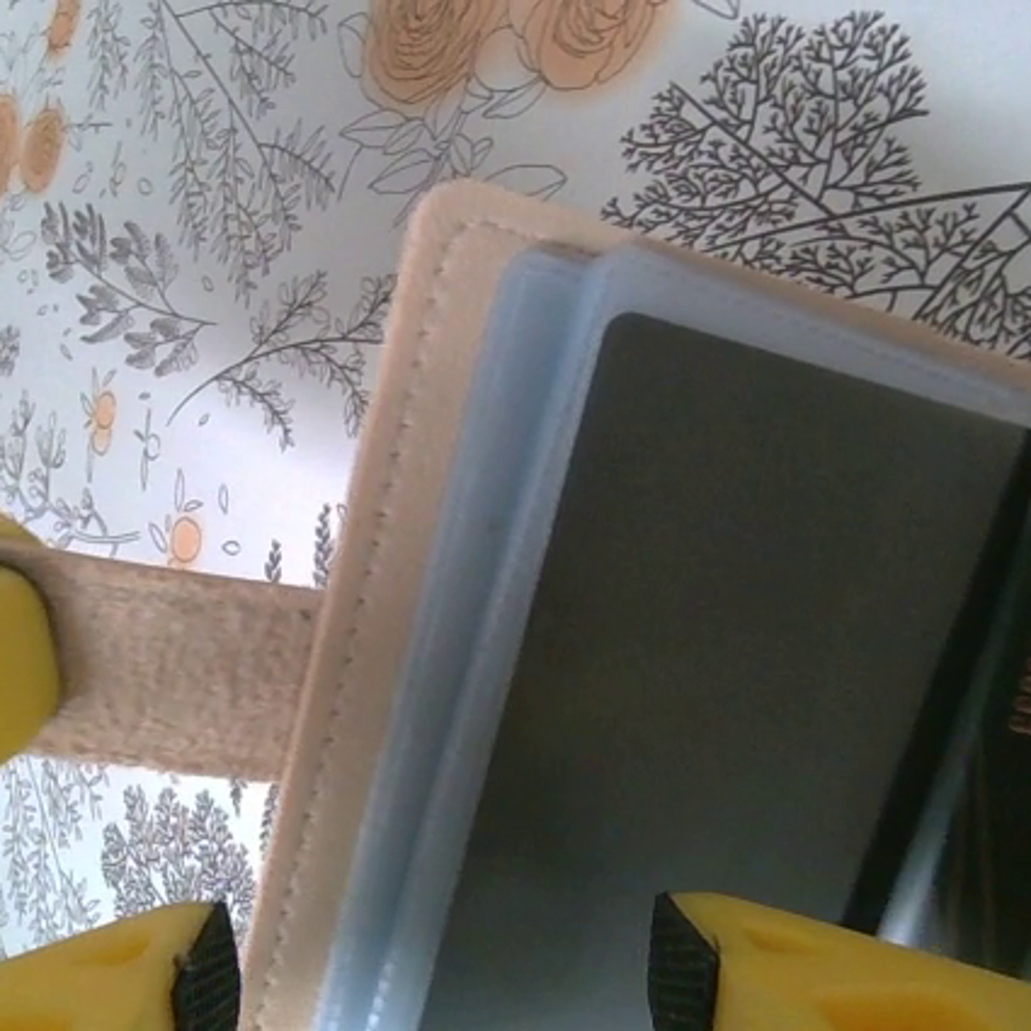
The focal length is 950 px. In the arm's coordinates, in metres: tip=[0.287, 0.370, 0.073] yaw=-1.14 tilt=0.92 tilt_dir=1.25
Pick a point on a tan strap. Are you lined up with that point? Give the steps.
Tan strap: pixel (173, 678)
Where the gripper would land if it went straight down: (467, 934)
Error right in the picture ≈ -0.016 m
Error up in the picture ≈ 0.026 m
Picture right, in the arm's axes = (cos(yaw), sin(yaw)) = (cos(-1.14), sin(-1.14)) = (0.418, -0.909)
Picture up, in the arm's axes = (-sin(yaw), cos(yaw)) = (0.909, 0.418)
Move = error right × picture right + error up × picture up = -0.016 × (0.418, -0.909) + 0.026 × (0.909, 0.418) = (0.017, 0.025) m
Target = tip + move = (0.287, 0.370) + (0.017, 0.025) = (0.304, 0.395) m
Distance to move = √(0.017² + 0.025²) = 0.030 m
Lined up (within 0.02 m)? 0.030 ≥ 0.02, so no
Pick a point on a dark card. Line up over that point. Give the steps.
Dark card: pixel (743, 728)
Where the gripper would land if it went straight down: (467, 934)
Error right in the picture ≈ 0.020 m
Error up in the picture ≈ 0.020 m
Picture right, in the arm's axes = (cos(yaw), sin(yaw)) = (cos(-1.14), sin(-1.14)) = (0.418, -0.909)
Picture up, in the arm's axes = (-sin(yaw), cos(yaw)) = (0.909, 0.418)
Move = error right × picture right + error up × picture up = 0.020 × (0.418, -0.909) + 0.020 × (0.909, 0.418) = (0.027, -0.010) m
Target = tip + move = (0.287, 0.370) + (0.027, -0.010) = (0.314, 0.360) m
Distance to move = √(0.027² + (-0.010)²) = 0.029 m
Lined up to begin with (within 0.02 m)? 0.029 ≥ 0.02, so no
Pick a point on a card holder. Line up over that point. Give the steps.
Card holder: pixel (476, 728)
Where the gripper would land if it went straight down: (467, 934)
Error right in the picture ≈ 0.005 m
Error up in the picture ≈ 0.021 m
Picture right, in the arm's axes = (cos(yaw), sin(yaw)) = (cos(-1.14), sin(-1.14)) = (0.418, -0.909)
Picture up, in the arm's axes = (-sin(yaw), cos(yaw)) = (0.909, 0.418)
Move = error right × picture right + error up × picture up = 0.005 × (0.418, -0.909) + 0.021 × (0.909, 0.418) = (0.021, 0.004) m
Target = tip + move = (0.287, 0.370) + (0.021, 0.004) = (0.308, 0.374) m
Distance to move = √(0.021² + 0.004²) = 0.021 m
Lined up to begin with (within 0.02 m)? 0.021 ≥ 0.02, so no
